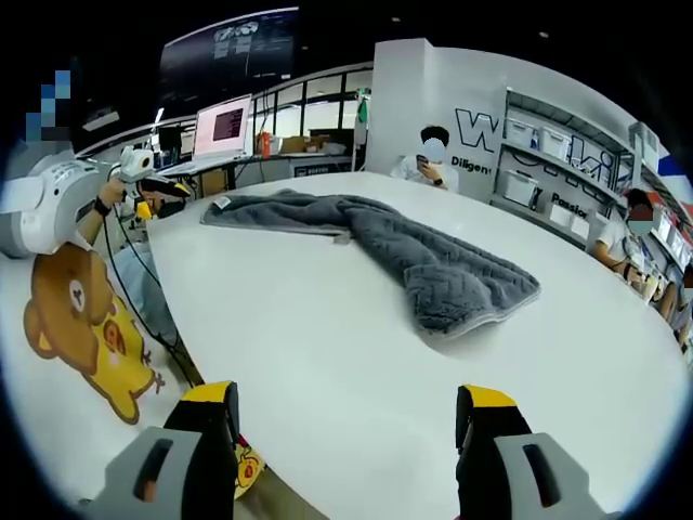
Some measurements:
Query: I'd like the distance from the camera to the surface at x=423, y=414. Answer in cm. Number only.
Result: 15.4
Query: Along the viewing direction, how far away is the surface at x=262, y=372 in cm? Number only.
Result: 17.8
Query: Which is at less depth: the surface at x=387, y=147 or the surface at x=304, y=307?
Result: surface at x=304, y=307
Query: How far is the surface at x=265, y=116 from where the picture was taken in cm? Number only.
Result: 409.4
